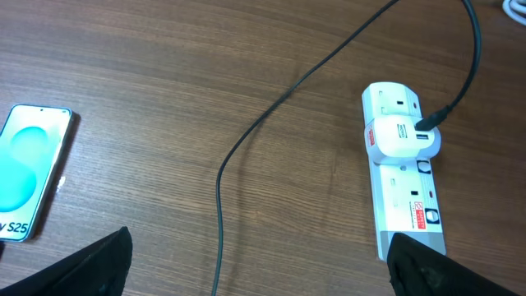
the phone at (x=37, y=127) left/right of gripper = left
sideways move to the socket at (x=403, y=183) (cm) = right 15.0
gripper advance to level with the socket at (x=403, y=183) (cm) = 16.9
